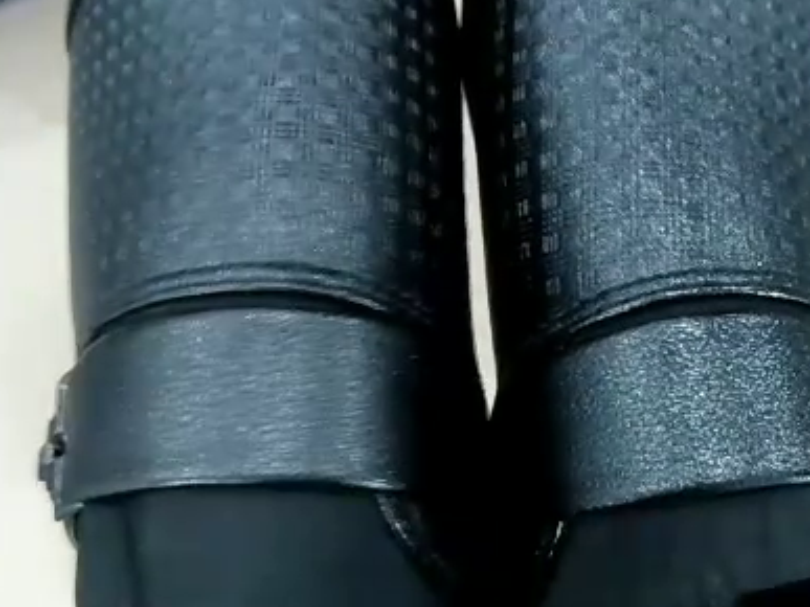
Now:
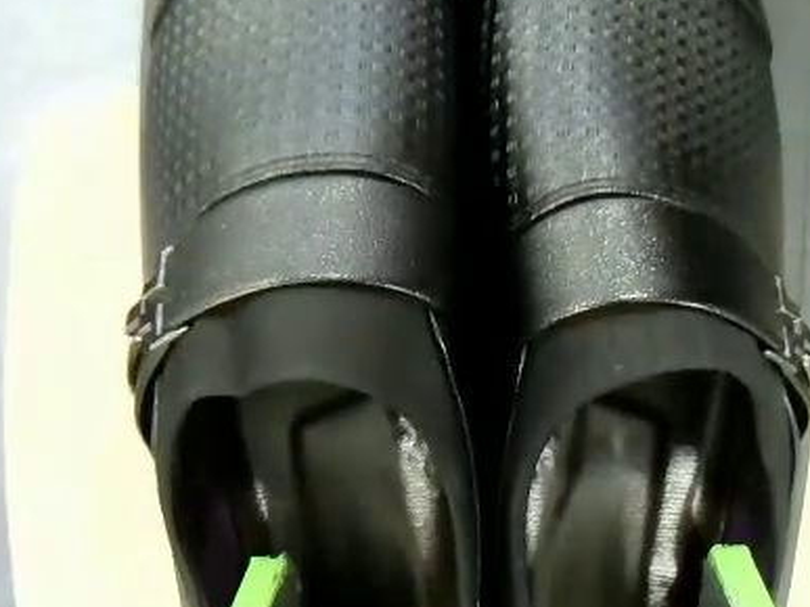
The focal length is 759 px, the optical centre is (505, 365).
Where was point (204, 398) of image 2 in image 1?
moved
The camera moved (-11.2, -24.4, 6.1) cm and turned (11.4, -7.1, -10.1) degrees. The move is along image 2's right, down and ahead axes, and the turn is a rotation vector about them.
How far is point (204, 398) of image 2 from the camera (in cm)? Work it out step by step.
Same point in image 1: it moved, so can't triangulate
Depth by eye ≈ 12.3 cm
